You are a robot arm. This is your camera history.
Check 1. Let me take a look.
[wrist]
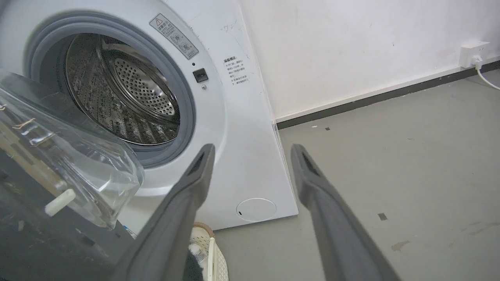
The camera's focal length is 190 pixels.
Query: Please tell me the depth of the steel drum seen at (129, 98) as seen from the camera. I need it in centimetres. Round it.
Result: 74 cm.
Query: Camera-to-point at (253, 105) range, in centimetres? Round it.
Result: 36 cm.
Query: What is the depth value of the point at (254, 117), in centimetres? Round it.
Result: 37 cm.
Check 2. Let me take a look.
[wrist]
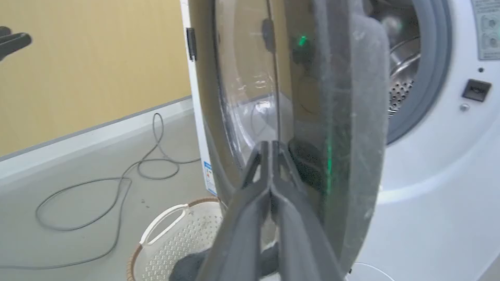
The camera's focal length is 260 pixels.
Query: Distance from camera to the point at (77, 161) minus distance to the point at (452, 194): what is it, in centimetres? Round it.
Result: 67 cm.
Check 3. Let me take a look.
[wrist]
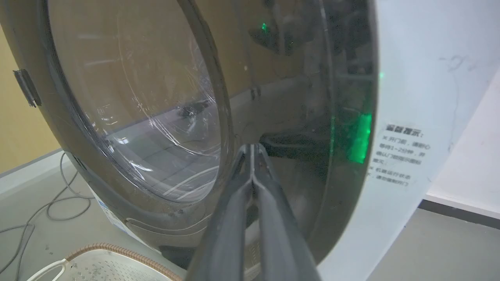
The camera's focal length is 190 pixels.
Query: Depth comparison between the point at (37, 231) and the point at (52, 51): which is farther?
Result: The point at (37, 231).
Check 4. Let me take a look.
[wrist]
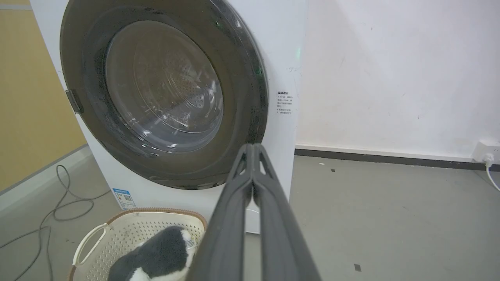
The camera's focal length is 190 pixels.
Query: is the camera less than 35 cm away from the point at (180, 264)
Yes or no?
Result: No.
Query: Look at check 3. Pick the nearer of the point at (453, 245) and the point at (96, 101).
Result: The point at (96, 101).
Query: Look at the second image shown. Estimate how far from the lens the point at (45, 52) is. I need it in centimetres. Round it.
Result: 83 cm.
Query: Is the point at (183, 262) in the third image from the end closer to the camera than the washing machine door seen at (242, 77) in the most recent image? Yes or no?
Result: No.
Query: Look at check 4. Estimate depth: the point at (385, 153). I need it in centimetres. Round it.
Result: 92 cm.
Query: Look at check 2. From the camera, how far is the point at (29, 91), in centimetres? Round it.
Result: 84 cm.
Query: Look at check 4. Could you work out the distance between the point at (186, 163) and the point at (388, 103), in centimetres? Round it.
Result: 86 cm.
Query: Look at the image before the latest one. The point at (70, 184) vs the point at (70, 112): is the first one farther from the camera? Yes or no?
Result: Yes.
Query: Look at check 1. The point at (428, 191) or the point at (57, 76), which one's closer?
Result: The point at (57, 76).
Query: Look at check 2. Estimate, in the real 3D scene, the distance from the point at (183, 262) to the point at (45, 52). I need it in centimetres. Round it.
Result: 80 cm.
